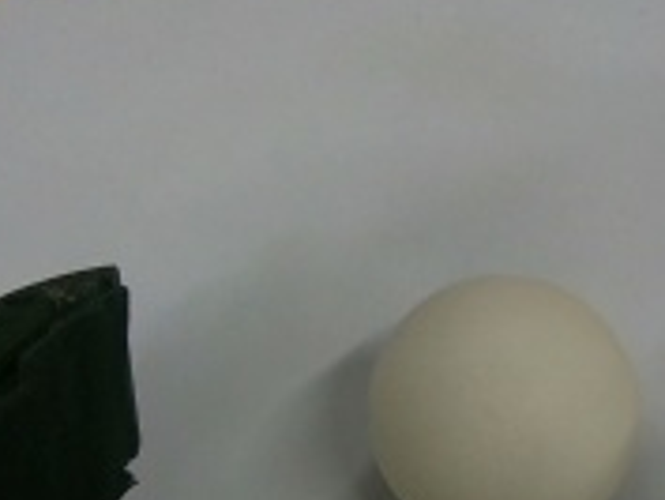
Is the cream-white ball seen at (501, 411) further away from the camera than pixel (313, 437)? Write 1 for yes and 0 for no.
0
